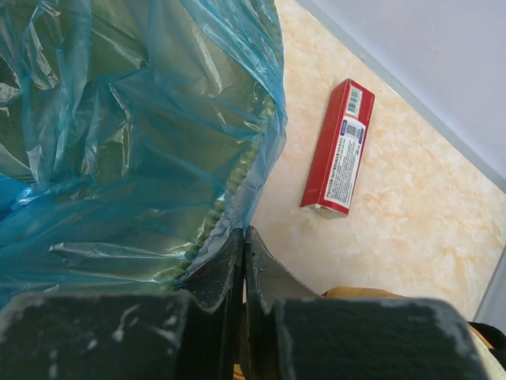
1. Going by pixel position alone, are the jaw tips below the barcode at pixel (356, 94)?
Yes.
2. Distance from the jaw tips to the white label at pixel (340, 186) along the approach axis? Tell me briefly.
Around 17.0 cm to go.
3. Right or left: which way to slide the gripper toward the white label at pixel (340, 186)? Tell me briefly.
Right, no doubt.
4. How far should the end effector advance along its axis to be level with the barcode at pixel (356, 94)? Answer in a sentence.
That'd be 29.1 cm.
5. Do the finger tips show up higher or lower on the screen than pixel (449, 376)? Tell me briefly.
The finger tips are higher in the picture.
